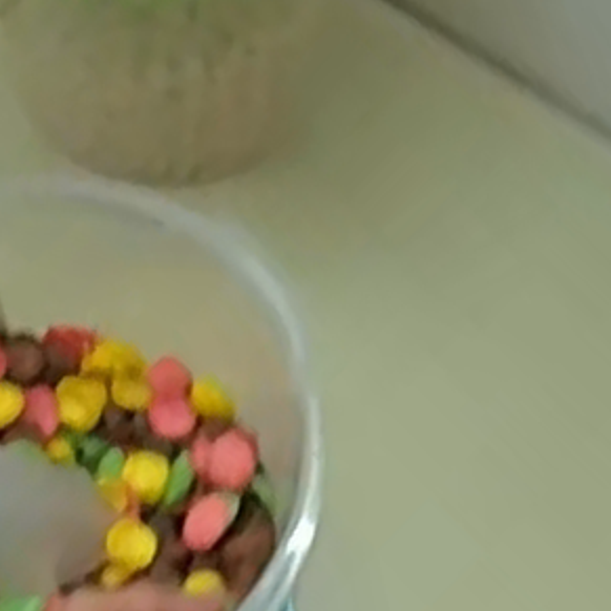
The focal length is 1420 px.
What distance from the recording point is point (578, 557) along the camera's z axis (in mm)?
664

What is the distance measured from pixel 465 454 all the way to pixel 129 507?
0.19 m

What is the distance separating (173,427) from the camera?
0.58 metres

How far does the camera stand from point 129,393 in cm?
59.3

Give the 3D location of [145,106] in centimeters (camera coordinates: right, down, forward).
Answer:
(-8.0, -10.0, 70.3)

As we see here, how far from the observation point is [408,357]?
0.70 metres

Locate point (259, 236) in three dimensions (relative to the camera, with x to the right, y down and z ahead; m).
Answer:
(-0.024, -0.036, 0.730)

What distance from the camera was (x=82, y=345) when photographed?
59.7 centimetres

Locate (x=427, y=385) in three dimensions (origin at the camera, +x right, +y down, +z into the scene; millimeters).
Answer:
(58, 38, 699)

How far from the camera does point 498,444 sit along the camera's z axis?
68.8 centimetres

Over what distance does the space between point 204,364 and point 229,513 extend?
9.7cm

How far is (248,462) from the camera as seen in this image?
55.6 cm

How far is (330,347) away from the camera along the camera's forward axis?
70.1 centimetres

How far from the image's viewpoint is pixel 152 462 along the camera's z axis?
1.888 ft

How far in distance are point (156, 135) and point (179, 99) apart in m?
0.03
